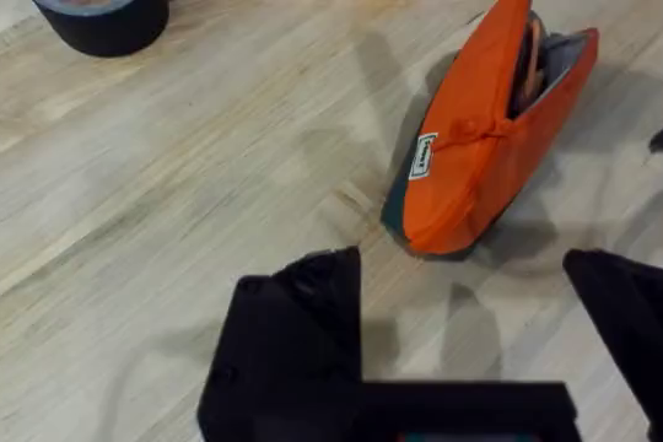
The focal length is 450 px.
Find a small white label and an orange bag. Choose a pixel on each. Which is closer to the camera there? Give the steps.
Small white label: pixel (426, 156), depth ≈ 33.3 cm
Orange bag: pixel (489, 135), depth ≈ 28.7 cm
Compare the depths: 28.7 < 33.3
Closer: orange bag
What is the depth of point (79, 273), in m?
0.32
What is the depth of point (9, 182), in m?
0.33
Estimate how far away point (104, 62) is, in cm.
36.5
